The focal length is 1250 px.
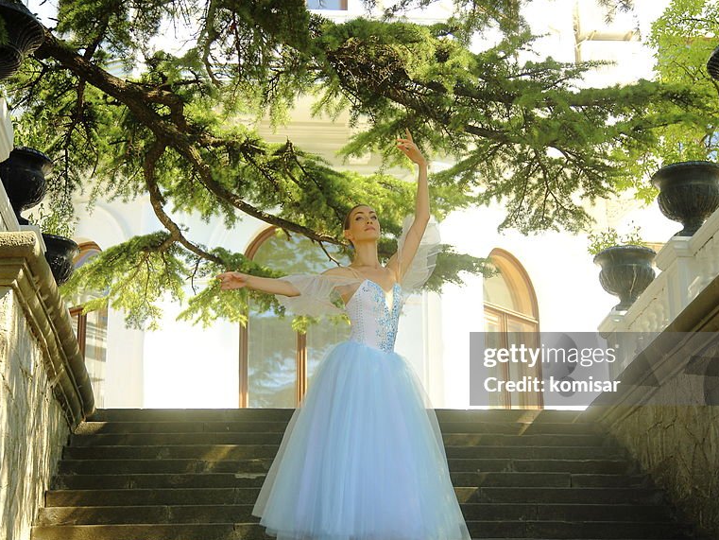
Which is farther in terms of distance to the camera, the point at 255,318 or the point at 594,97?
the point at 255,318

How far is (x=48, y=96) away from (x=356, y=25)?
316cm

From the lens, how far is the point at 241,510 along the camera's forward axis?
841cm

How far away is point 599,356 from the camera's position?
527 inches

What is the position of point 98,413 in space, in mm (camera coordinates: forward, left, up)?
(10411, 2160, -1190)

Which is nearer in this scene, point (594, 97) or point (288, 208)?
point (594, 97)

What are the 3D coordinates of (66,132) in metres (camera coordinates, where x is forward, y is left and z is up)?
(10.22, 2.38, 1.12)

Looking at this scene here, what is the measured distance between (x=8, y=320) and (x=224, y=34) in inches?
89.8

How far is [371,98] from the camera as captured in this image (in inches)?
334

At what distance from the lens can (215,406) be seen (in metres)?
14.9

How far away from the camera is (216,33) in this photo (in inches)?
290

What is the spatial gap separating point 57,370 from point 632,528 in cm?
407

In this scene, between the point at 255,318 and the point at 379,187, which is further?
the point at 255,318

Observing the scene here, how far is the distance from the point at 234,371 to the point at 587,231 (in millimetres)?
6742

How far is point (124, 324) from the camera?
50.1 feet

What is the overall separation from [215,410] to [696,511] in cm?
414

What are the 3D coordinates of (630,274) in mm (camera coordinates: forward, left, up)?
(11790, -2560, -45)

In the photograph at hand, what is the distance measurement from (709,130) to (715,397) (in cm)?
218

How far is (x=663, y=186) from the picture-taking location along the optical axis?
9.76 meters

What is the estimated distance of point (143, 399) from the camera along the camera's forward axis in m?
14.8

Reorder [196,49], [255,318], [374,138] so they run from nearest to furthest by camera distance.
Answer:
[196,49], [374,138], [255,318]

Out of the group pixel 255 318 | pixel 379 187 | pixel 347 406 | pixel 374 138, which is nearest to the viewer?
pixel 347 406

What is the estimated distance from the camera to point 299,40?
707cm
